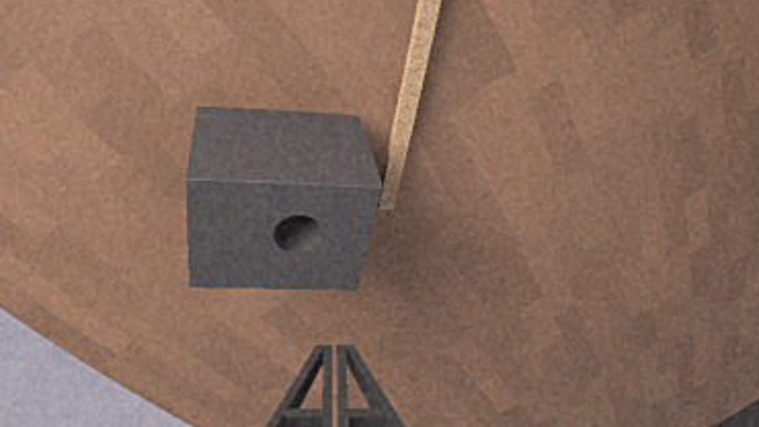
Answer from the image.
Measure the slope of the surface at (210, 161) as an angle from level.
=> 90 degrees
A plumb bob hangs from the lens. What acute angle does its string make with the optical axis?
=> 40 degrees
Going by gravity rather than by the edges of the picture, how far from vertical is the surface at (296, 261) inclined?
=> 88 degrees
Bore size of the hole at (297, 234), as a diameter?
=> 21 millimeters
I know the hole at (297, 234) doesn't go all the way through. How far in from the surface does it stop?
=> 17 millimeters
